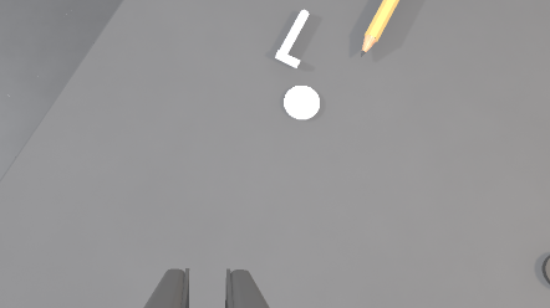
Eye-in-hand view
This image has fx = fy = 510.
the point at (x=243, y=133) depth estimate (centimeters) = 32.5
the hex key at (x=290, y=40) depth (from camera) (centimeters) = 33.5
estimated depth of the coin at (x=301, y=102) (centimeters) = 33.0
